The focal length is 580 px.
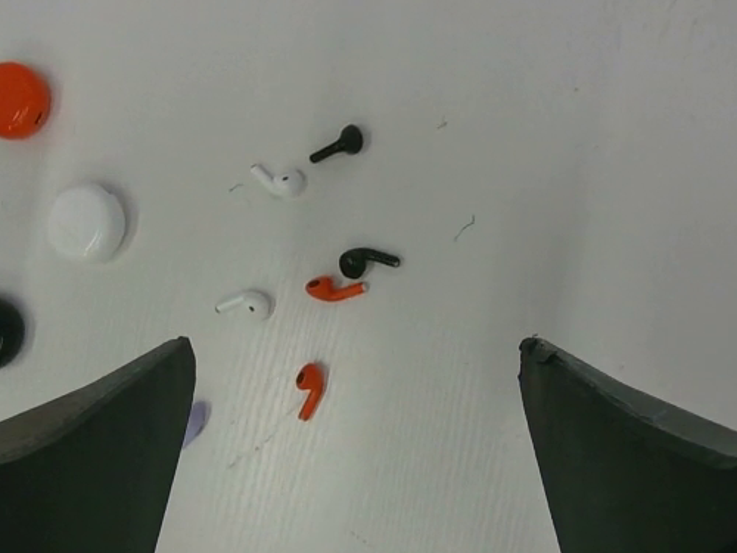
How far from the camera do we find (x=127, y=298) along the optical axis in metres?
0.35

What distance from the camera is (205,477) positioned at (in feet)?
1.08

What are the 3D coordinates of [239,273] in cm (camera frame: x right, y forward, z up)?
(-7.5, 33.4, 0.2)

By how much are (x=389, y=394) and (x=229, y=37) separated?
9.12 inches

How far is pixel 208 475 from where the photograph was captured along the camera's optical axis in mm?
329

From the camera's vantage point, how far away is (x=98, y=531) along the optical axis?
0.09 metres

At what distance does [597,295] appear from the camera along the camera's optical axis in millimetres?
292

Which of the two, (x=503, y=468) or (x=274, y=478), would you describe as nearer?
(x=503, y=468)

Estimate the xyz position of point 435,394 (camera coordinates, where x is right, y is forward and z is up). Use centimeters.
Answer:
(3.6, 30.6, -6.3)

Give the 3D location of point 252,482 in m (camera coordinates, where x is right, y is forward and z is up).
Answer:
(-0.066, 0.324, -0.117)

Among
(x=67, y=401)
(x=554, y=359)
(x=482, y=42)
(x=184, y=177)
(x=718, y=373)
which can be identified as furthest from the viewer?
(x=184, y=177)

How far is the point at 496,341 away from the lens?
301 millimetres

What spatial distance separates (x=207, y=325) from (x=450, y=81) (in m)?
0.20

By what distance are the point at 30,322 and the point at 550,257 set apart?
31.9cm

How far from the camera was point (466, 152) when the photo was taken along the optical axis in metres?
0.31

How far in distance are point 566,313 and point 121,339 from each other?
25.8cm

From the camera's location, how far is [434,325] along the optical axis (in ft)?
1.01

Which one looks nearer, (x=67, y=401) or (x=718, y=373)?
(x=67, y=401)

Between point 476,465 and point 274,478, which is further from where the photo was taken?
point 274,478

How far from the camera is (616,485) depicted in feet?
0.31

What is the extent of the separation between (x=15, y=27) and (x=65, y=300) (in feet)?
0.62

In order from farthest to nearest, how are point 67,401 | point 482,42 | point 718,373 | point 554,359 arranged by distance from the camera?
1. point 482,42
2. point 718,373
3. point 554,359
4. point 67,401

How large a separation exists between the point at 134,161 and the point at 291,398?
6.92 inches
